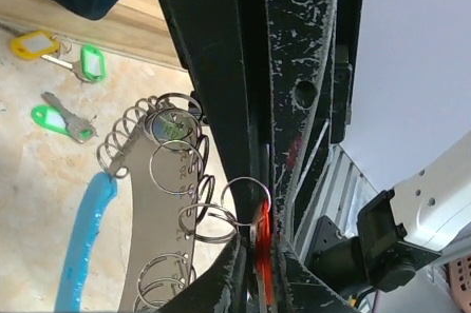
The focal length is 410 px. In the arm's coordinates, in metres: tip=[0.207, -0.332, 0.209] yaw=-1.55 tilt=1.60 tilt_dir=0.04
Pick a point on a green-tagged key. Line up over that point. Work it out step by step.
Green-tagged key: at (45, 116)
Going straight down, the gripper lands at: (259, 244)
Gap right in the image ≈ -0.078 m
Gap up in the image ≈ 0.191 m
Image right, in the arm's axes = (cos(yaw), sin(yaw)) = (cos(-1.55), sin(-1.55)) = (0.021, -1.000)
Image up, in the arm's axes = (-sin(yaw), cos(yaw)) = (1.000, 0.021)
Move = gap right × image right + gap up × image up = -0.078 × (0.021, -1.000) + 0.191 × (1.000, 0.021) = (0.189, 0.082) m
Target = tip + move = (0.207, -0.332) + (0.189, 0.082) = (0.396, -0.250) m
Distance to move = √(0.189² + 0.082²) = 0.206 m
Lined up already (within 0.02 m)? 0.206 ≥ 0.02, so no
